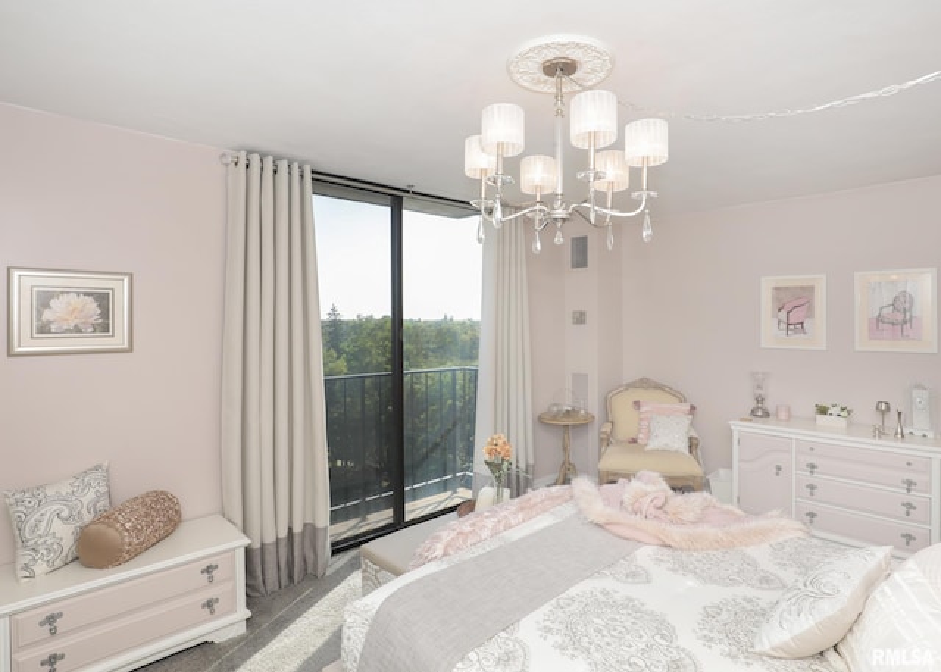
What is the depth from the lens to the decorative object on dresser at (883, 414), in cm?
367.6
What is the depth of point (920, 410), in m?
3.555
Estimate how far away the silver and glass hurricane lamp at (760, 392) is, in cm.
432.4
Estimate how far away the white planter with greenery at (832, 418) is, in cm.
386.3
